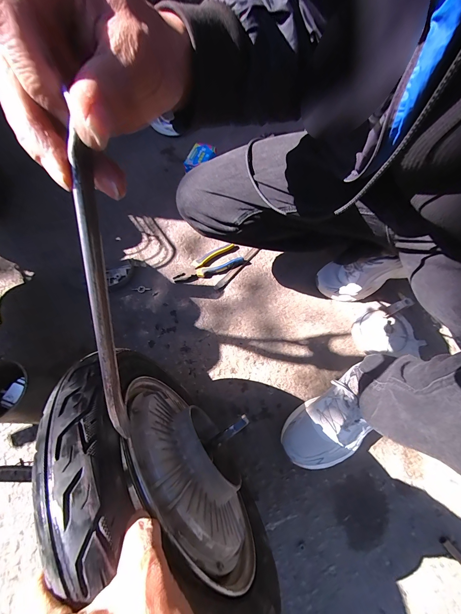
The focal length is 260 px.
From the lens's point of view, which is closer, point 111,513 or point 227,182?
point 111,513

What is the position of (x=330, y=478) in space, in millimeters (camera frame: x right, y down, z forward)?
(193, 330, 493)

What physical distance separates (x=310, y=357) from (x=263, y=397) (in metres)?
0.143

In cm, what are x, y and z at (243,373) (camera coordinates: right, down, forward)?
(2.9, 15.0, 57.6)

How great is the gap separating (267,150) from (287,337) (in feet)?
1.275

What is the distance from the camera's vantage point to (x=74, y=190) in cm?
13.6

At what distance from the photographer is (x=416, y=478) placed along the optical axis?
487mm

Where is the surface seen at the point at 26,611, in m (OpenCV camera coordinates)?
(-0.328, 0.490, 0.412)

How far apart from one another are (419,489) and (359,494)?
111 mm

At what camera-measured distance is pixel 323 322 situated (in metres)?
0.626

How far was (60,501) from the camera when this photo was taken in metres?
0.171

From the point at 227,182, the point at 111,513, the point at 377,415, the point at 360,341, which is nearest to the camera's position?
the point at 111,513

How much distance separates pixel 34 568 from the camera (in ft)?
1.432

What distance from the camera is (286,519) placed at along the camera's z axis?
18.23 inches

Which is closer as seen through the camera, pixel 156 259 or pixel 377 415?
pixel 377 415

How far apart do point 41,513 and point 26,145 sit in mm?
225

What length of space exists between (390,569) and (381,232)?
1.839 feet

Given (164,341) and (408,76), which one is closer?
(408,76)

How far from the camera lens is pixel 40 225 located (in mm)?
780

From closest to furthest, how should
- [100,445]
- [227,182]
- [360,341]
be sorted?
[100,445]
[227,182]
[360,341]

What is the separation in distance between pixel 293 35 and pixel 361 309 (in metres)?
0.539

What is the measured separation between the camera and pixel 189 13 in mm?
185

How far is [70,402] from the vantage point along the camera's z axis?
0.741 feet
